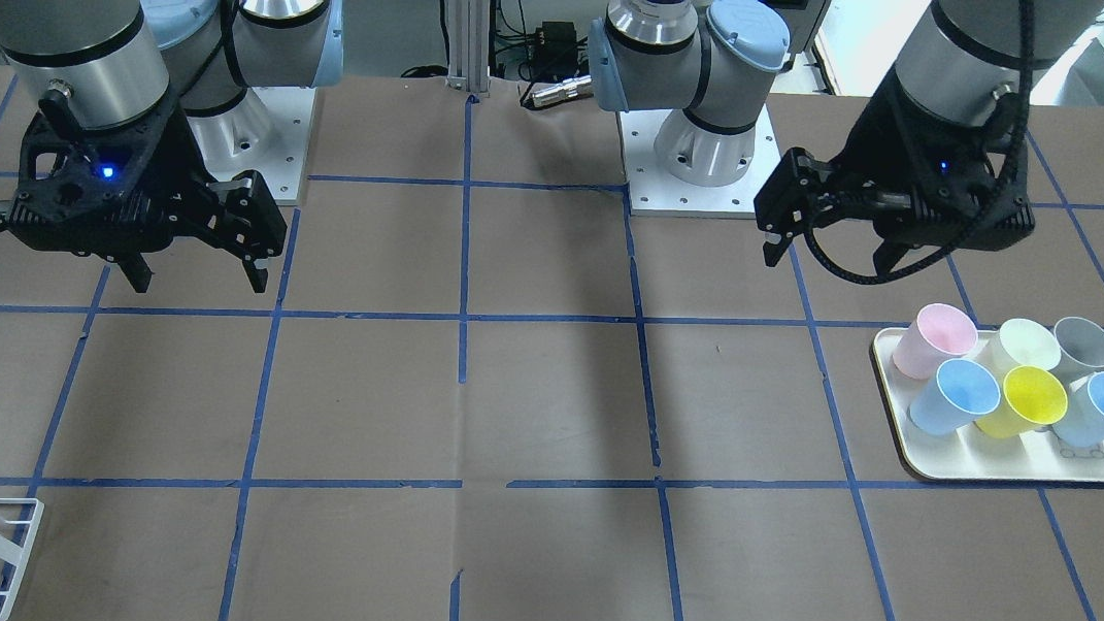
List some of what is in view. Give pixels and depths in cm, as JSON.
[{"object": "grey plastic cup", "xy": [1083, 348], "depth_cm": 92.8}, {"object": "aluminium frame post", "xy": [469, 37], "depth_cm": 110.8}]
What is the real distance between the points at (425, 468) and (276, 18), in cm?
57.9
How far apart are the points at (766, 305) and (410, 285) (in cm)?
49.6
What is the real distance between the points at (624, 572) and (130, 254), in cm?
58.0
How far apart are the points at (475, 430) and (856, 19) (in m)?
2.555
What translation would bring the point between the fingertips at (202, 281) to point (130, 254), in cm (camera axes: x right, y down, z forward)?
-4.3, -1.7, -2.6
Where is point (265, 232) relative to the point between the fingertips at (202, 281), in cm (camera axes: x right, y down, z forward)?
7.1, -2.6, -6.2
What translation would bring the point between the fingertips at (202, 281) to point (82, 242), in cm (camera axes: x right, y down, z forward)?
0.3, 0.0, -16.2
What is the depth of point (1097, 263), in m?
1.076
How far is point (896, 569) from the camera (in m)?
0.828
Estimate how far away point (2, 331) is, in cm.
92.9
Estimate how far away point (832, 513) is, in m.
0.857
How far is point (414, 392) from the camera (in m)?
0.908
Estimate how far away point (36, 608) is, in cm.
76.5
